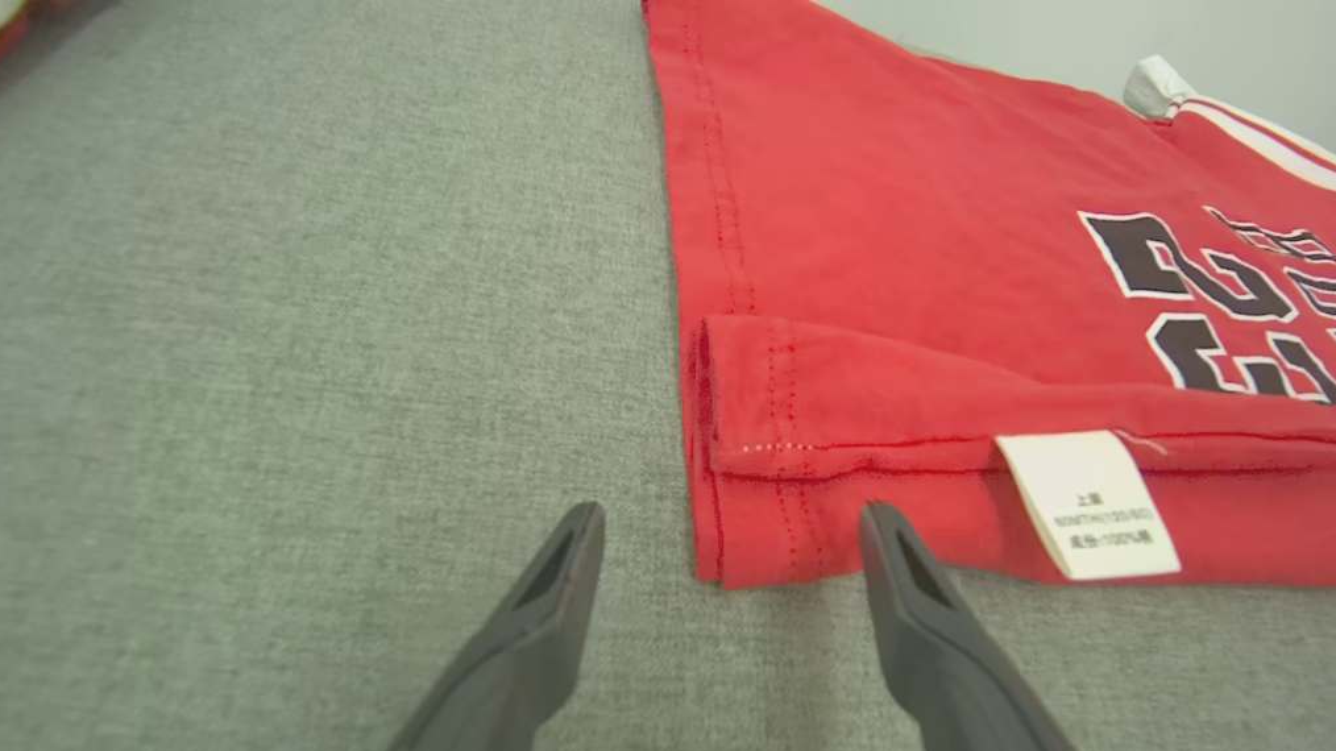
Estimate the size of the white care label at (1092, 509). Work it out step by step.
Actual size ≈ 3.0 cm
Endpoints: (1059, 434), (1122, 577)
Size in pixels = √((1122 - 1059)² + (577 - 434)²) = 156 px
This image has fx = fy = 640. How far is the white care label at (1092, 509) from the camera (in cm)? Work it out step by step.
Distance = focal length × actual size / size in pixels = 640 × 3.0 / 156 = 12.3 cm
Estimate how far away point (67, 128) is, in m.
0.13
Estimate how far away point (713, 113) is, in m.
0.18
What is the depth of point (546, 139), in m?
0.17
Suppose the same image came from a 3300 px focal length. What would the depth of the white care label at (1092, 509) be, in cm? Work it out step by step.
Distance = focal length × actual size / size in pixels = 3300 × 3.0 / 156 = 63.5 cm
